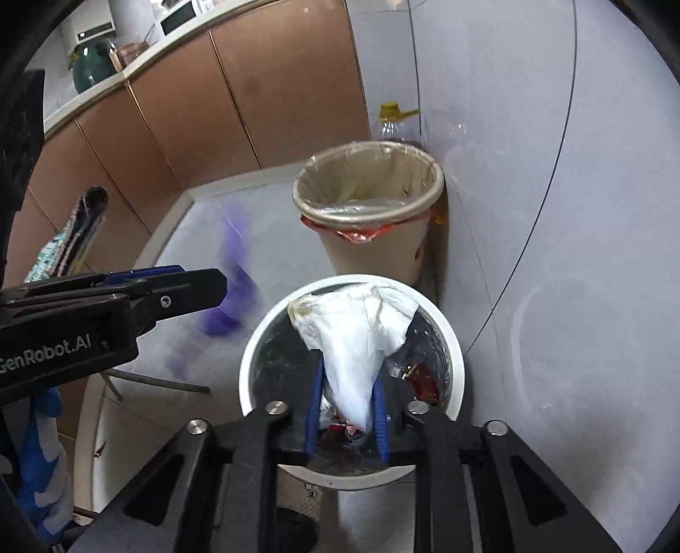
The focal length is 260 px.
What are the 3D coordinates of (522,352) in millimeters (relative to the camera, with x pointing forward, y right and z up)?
(160, 131, -47)

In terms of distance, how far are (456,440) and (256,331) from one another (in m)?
0.283

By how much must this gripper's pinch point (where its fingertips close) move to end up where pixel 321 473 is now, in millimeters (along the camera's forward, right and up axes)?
(77, -24, -138)

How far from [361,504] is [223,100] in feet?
3.970

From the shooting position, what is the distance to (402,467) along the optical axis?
193 mm

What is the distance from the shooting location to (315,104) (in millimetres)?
710

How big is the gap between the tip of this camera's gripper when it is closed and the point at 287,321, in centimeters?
21.3

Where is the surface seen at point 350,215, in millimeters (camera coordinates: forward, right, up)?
(372, 6, 108)

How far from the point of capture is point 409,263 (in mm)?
504

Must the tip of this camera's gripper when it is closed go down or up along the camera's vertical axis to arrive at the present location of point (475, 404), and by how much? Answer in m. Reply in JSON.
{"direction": "down", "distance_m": 0.101}

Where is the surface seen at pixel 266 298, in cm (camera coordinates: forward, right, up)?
(66.9, -20.9, -2.3)

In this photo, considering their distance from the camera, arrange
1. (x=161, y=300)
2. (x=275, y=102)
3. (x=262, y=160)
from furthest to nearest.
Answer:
(x=262, y=160) > (x=275, y=102) > (x=161, y=300)

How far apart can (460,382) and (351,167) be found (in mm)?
483

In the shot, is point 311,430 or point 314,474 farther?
point 314,474

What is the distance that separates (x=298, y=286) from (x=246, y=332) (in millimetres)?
181

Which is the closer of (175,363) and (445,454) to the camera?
(445,454)

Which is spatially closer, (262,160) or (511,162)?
(511,162)

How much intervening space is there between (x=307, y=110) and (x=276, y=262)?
0.531m

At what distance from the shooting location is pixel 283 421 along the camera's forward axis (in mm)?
72

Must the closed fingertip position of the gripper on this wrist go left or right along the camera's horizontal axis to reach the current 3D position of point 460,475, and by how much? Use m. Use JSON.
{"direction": "right", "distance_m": 0.027}

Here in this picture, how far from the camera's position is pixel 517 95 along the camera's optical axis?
0.368 ft

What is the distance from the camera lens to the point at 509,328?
188 mm

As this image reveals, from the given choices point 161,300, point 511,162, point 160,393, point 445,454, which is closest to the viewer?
point 445,454

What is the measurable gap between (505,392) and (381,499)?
35.8 cm

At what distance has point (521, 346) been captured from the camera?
16.3 centimetres

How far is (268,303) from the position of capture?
66.0 cm

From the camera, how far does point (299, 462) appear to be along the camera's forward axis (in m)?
0.064
